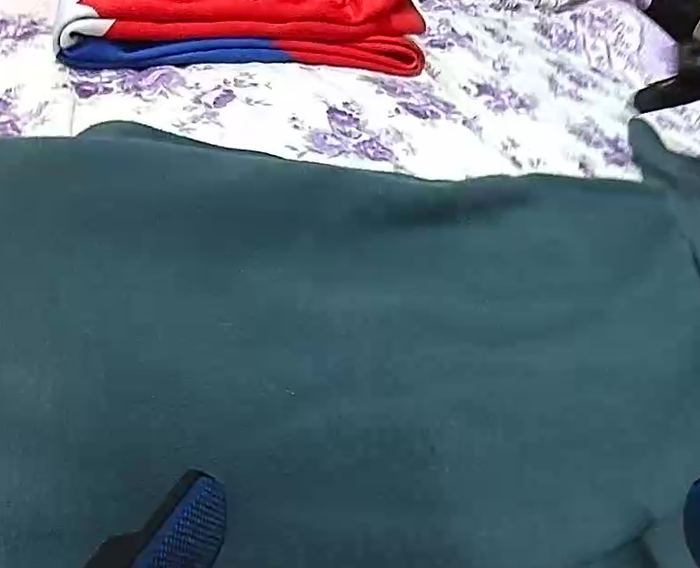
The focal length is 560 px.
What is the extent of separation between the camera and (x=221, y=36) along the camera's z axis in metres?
0.257

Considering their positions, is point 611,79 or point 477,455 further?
point 611,79

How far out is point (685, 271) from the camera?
206mm

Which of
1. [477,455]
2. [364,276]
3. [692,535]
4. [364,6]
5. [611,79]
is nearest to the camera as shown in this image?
[692,535]

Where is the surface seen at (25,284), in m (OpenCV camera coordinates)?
(-0.079, -0.001, 0.119)

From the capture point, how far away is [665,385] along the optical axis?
15.6 centimetres

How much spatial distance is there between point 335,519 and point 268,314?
0.175ft

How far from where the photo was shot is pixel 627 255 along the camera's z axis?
19.9 centimetres

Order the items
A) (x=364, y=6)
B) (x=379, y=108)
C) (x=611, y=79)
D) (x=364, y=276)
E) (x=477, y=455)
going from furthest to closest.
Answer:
1. (x=611, y=79)
2. (x=364, y=6)
3. (x=379, y=108)
4. (x=364, y=276)
5. (x=477, y=455)

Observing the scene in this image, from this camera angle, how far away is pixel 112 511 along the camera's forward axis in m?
0.092

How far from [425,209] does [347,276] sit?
0.040 m

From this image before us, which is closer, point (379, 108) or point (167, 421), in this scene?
point (167, 421)

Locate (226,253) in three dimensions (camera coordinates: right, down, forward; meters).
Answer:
(-0.032, -0.008, 0.144)

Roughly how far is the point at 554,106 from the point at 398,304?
29.7 cm

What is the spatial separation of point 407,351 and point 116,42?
0.204m

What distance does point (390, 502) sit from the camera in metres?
0.107

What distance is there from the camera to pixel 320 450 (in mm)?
113

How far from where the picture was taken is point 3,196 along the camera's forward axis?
133 millimetres

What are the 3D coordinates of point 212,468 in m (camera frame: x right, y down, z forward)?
(-0.028, 0.035, 0.104)

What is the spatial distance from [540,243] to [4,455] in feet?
0.564

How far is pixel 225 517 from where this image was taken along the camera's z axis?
97 millimetres

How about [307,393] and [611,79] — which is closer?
[307,393]

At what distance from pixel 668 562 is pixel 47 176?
194 mm
